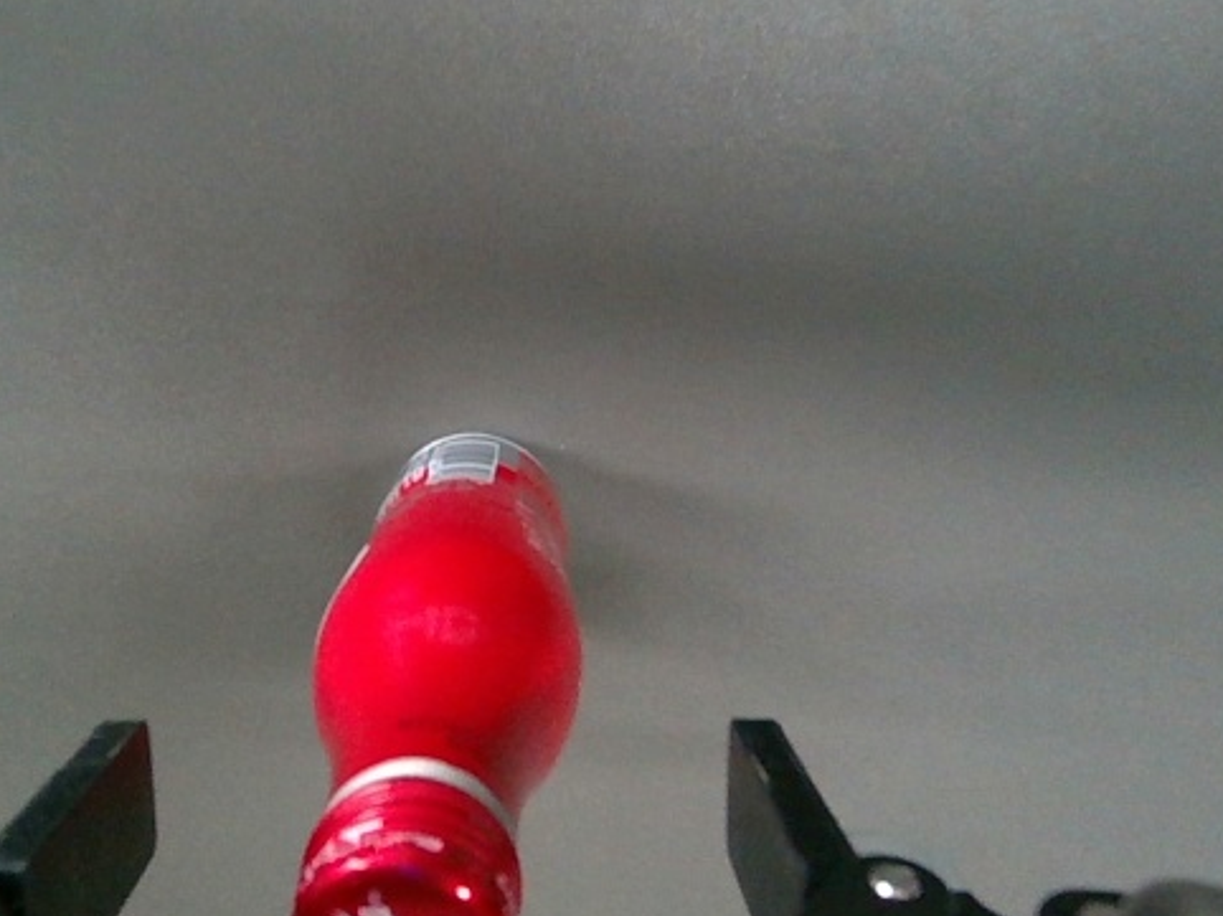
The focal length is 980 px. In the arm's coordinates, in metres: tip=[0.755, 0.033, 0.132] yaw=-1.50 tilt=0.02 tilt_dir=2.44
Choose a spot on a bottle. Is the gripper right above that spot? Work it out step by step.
Bottle: pixel (442, 668)
Going straight down, the gripper lands at: (429, 738)
Error right in the picture ≈ 0.003 m
Error up in the picture ≈ 0.013 m
Picture right, in the arm's axes = (cos(yaw), sin(yaw)) = (cos(-1.50), sin(-1.50)) = (0.071, -0.997)
Picture up, in the arm's axes = (-sin(yaw), cos(yaw)) = (0.997, 0.071)
Move = error right · picture right + error up · picture up = 0.003 · (0.071, -0.997) + 0.013 · (0.997, 0.071) = (0.013, -0.002) m
Target = tip + move = (0.755, 0.033) + (0.013, -0.002) = (0.768, 0.031) m
Length of the move = √(0.013² + (-0.002)²) = 0.013 m
Lined up (within 0.02 m)? 0.013 < 0.02, so yes
